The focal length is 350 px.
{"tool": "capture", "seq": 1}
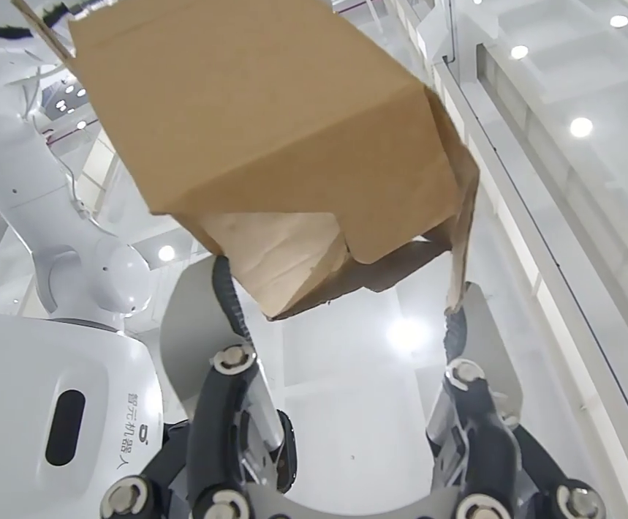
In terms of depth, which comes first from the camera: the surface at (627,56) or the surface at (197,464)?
the surface at (197,464)

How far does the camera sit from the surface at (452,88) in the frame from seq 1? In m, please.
5.97 m

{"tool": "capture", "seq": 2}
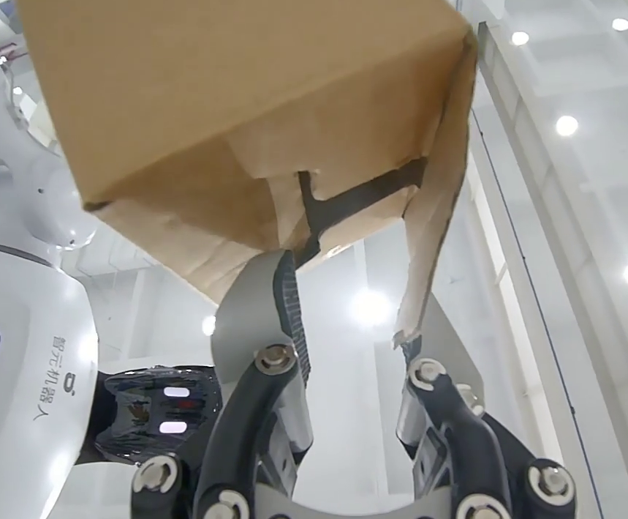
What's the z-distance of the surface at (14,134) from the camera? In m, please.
0.43 m

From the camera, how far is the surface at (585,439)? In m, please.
3.17 m

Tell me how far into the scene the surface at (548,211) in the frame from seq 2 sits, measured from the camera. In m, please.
4.24 m

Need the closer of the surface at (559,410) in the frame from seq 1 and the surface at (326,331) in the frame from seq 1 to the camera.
the surface at (559,410) in the frame from seq 1

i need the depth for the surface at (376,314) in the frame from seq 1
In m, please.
5.35 m

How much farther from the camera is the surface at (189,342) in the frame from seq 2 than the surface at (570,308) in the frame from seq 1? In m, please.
2.02 m

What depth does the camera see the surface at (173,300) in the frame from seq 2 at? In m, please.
6.06 m

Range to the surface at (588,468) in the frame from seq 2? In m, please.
3.01 m

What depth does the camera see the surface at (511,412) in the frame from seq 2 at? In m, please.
3.88 m

